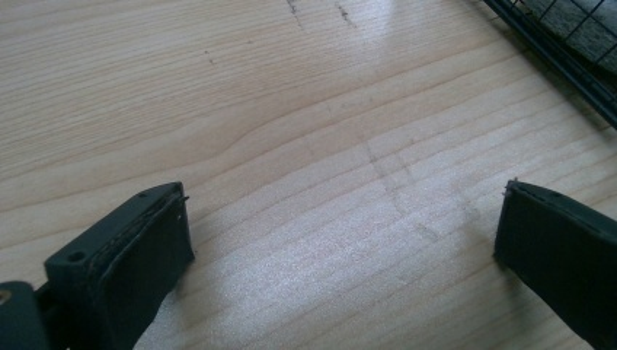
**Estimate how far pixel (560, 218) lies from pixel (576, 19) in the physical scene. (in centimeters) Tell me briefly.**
The Euclidean distance from pixel (576, 19) to pixel (560, 218) measures 9.5 cm.

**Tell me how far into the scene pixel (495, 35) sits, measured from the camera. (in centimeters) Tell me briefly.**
The camera is separated from pixel (495, 35) by 13.8 cm.

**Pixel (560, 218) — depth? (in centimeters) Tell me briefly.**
The distance from the camera to pixel (560, 218) is 6.6 cm.

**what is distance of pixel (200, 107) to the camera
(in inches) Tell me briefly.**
In this image, the depth of pixel (200, 107) is roughly 4.9 in.

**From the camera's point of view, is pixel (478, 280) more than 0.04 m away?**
yes

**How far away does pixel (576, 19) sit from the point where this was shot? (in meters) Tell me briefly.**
From the lens, pixel (576, 19) is about 0.116 m away.

